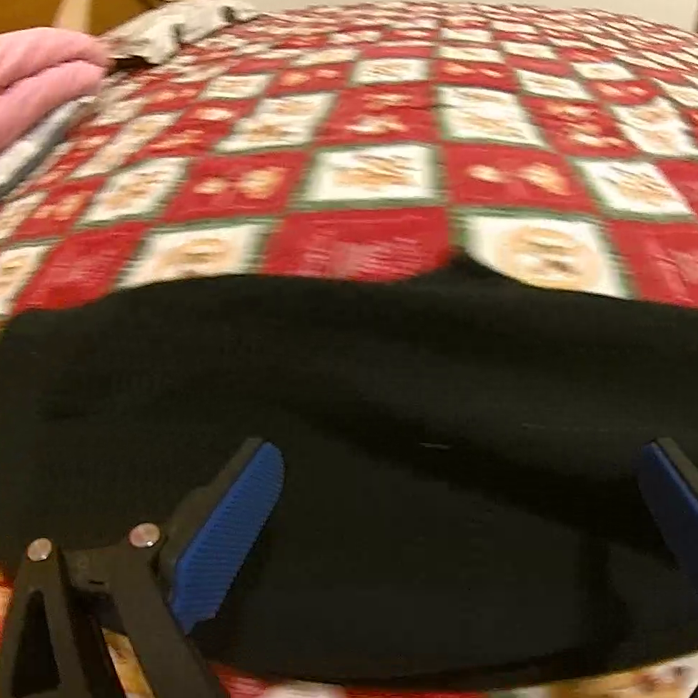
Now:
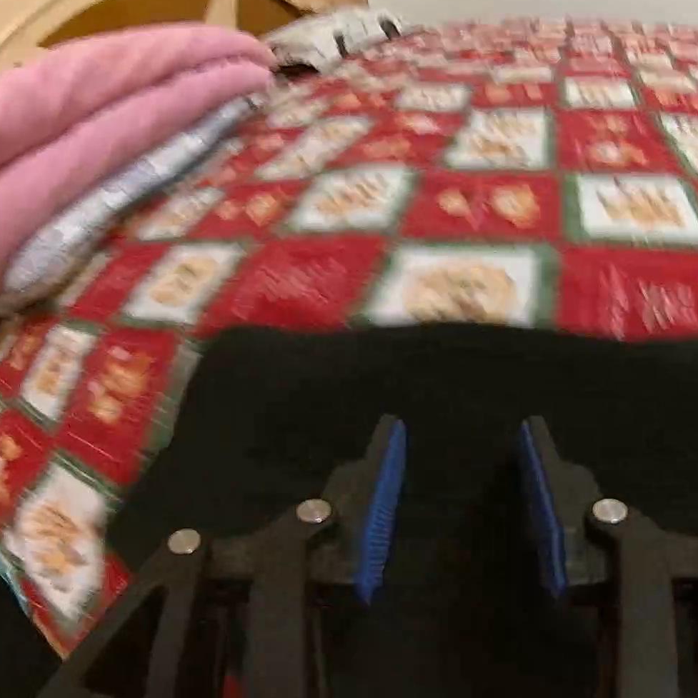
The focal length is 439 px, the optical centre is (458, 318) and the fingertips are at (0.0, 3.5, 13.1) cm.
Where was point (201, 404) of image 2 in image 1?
[2, 382]
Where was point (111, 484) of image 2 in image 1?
out of view
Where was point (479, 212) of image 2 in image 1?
[228, 191]
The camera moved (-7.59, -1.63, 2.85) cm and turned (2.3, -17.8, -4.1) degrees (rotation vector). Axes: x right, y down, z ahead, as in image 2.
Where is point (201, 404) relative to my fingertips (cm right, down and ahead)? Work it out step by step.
Match in image 1: (2, 382)
Lens distortion: too large to triangulate
Estimated depth: about 15.1 cm
Right of the camera: about -10.2 cm
Down from the camera: about 3.4 cm
From the fingertips = (right, down, depth) - fingertips = (-10.2, 3.4, 15.1) - (0.0, 3.5, 13.1) = (-10.2, -0.1, 2.0) cm
Is that point where the fingertips would close? no
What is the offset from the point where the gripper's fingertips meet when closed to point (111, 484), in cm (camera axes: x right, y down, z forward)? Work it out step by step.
Match in image 1: out of view, so can't triangulate
Estimated depth: about 15.8 cm
Right of the camera: about -17.5 cm
Down from the camera: about 8.4 cm
From the fingertips = (right, down, depth) - fingertips = (-17.5, 8.4, 15.8) - (0.0, 3.5, 13.1) = (-17.5, 4.9, 2.7) cm
Is that point where the fingertips would close? no
